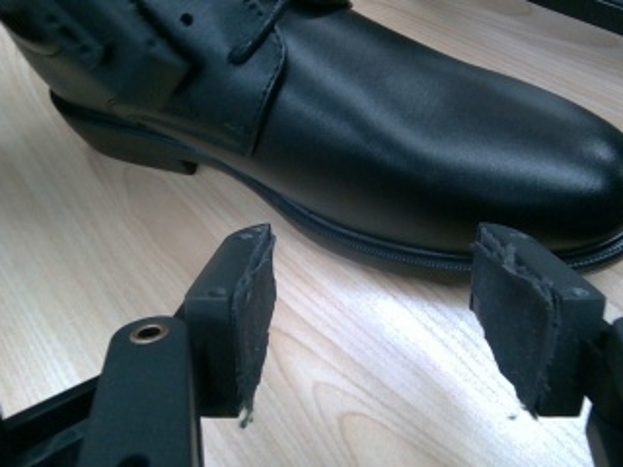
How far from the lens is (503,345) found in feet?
0.270

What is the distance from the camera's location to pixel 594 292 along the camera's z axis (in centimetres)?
6.6

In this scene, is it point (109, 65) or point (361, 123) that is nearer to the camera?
point (109, 65)

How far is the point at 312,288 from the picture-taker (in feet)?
0.595

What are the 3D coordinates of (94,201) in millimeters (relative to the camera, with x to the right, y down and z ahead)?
(-116, -17, 234)

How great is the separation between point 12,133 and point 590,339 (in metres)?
0.324

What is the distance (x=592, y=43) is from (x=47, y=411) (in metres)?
0.266

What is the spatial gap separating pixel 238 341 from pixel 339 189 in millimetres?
90

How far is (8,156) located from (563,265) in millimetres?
304

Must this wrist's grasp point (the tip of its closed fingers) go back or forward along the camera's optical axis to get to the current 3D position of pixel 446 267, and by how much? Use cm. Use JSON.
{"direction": "forward", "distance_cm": 3.8}

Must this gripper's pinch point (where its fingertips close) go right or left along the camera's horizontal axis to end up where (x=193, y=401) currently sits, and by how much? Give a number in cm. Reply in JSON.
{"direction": "left", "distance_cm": 3.2}

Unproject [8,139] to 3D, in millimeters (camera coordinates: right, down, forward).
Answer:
(-188, -59, 275)

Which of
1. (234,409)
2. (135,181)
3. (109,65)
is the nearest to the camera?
(234,409)

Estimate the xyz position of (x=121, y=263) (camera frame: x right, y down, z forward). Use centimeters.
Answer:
(-9.1, 1.5, 21.0)

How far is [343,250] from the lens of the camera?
0.172 m

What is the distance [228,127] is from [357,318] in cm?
8.9

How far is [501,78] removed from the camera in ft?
0.503

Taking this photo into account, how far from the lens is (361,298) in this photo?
0.174 metres

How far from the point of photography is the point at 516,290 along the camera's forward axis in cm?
7.7

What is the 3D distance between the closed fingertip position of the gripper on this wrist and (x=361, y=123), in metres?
0.048

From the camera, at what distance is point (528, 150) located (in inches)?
4.79

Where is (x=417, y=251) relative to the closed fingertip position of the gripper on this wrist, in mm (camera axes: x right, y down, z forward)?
(23, 0, 43)

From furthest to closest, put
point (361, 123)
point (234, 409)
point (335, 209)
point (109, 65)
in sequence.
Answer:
point (335, 209)
point (361, 123)
point (109, 65)
point (234, 409)

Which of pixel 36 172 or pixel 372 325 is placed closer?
pixel 372 325

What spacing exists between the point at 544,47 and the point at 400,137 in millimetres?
147

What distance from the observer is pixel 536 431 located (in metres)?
0.138
